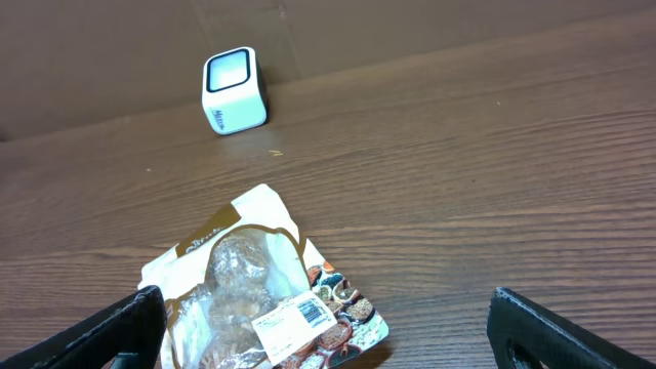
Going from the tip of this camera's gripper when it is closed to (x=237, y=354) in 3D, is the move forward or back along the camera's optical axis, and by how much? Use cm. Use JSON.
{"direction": "forward", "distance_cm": 12.2}

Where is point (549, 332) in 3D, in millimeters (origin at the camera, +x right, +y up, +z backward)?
(47, -32, -69)

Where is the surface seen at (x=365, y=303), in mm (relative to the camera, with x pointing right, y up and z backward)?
(27, -81, -222)

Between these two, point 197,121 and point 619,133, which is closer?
point 619,133

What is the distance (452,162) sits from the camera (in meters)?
0.34

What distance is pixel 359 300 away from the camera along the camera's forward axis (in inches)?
8.84

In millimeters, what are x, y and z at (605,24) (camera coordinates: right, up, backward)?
(394, 224, -464)

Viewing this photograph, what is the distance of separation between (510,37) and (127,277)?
0.62 m

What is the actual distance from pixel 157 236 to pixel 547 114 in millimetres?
458

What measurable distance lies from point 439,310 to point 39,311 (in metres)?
0.40

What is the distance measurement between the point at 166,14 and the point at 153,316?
63.4cm

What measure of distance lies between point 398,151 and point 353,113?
117 millimetres

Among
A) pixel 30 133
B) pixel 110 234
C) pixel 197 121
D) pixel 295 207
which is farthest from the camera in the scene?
pixel 30 133

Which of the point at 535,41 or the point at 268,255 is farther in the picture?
the point at 535,41

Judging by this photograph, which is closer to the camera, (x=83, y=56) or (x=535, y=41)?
(x=535, y=41)

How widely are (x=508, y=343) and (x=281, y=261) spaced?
211 mm

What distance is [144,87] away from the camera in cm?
68.7

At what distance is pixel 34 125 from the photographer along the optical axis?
2.667ft

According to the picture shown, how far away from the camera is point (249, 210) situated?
13.34 inches

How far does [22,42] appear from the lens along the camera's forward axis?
659mm

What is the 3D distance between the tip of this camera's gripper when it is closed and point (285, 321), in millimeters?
144

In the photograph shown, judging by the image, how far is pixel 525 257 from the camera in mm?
248

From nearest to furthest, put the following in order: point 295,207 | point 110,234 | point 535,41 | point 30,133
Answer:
1. point 295,207
2. point 110,234
3. point 535,41
4. point 30,133

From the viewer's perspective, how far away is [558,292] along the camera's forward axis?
224 millimetres

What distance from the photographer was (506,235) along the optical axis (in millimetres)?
266

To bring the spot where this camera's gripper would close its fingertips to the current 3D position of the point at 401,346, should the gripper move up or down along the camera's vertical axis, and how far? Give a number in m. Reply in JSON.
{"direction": "down", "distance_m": 0.077}

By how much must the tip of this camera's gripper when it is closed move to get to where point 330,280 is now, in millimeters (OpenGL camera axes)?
(4, -36, -149)
